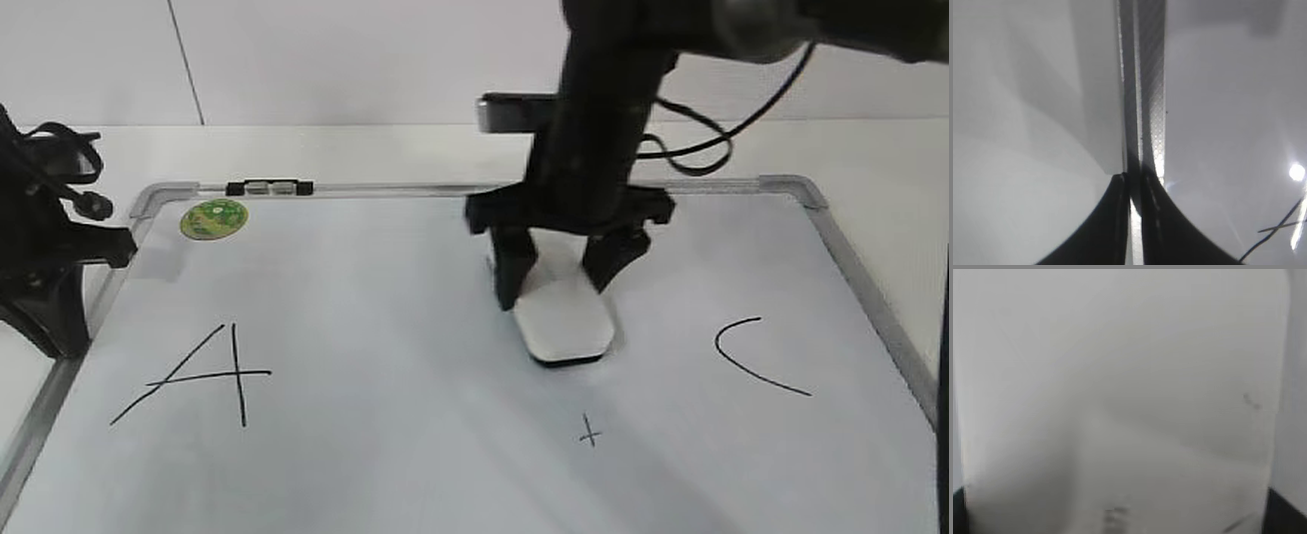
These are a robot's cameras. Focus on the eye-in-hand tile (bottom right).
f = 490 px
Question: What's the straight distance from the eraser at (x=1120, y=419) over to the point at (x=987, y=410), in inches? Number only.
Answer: 1.0

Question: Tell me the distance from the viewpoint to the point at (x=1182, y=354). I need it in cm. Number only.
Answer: 9.2

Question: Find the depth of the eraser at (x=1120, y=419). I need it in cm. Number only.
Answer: 9.5

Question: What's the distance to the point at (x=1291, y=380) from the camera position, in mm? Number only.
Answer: 128

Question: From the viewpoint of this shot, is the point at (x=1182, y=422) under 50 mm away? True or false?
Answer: False

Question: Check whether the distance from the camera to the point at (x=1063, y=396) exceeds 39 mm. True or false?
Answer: True

